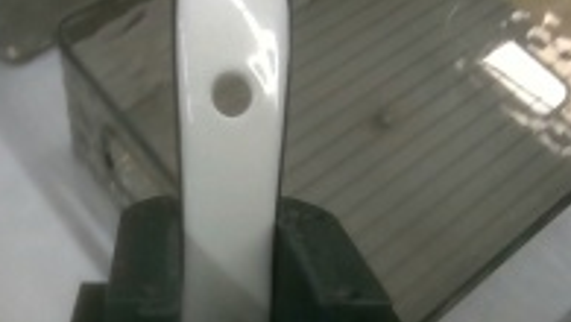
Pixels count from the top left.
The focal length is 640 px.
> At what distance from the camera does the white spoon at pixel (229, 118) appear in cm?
about 8.4 cm
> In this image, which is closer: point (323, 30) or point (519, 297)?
point (519, 297)
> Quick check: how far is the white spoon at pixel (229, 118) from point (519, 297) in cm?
about 24.1 cm
